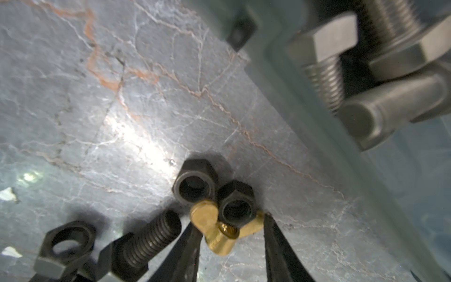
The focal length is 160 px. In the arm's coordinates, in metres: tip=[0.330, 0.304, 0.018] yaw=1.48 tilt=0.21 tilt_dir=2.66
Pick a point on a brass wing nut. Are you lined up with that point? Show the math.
Brass wing nut: pixel (223, 231)
Going straight down, the gripper lands at: (236, 229)
Offset right in the image ≈ -0.009 m
Offset up in the image ≈ 0.005 m
Image right, in the arm's axes = (cos(yaw), sin(yaw)) = (cos(1.48), sin(1.48)) = (0.091, 0.996)
Image up, in the arm's axes = (-sin(yaw), cos(yaw)) = (-0.996, 0.091)
Move = offset right * image right + offset up * image up = -0.009 * (0.091, 0.996) + 0.005 * (-0.996, 0.091) = (-0.006, -0.009) m
New position = tip + move = (0.330, 0.304) + (-0.006, -0.009) = (0.324, 0.295) m
Distance to move = sqrt((-0.006)^2 + (-0.009)^2) = 0.011 m
Lined up (within 0.02 m)? 0.011 < 0.02, so yes
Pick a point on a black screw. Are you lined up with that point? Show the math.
Black screw: pixel (144, 241)
Going straight down, the gripper lands at: (236, 229)
Offset right in the image ≈ -0.051 m
Offset up in the image ≈ 0.003 m
Image right, in the arm's axes = (cos(yaw), sin(yaw)) = (cos(1.48), sin(1.48)) = (0.091, 0.996)
Image up, in the arm's axes = (-sin(yaw), cos(yaw)) = (-0.996, 0.091)
Move = offset right * image right + offset up * image up = -0.051 * (0.091, 0.996) + 0.003 * (-0.996, 0.091) = (-0.008, -0.051) m
New position = tip + move = (0.330, 0.304) + (-0.008, -0.051) = (0.322, 0.253) m
Distance to move = sqrt((-0.008)^2 + (-0.051)^2) = 0.052 m
Lined up (within 0.02 m)? 0.052 >= 0.02, so no
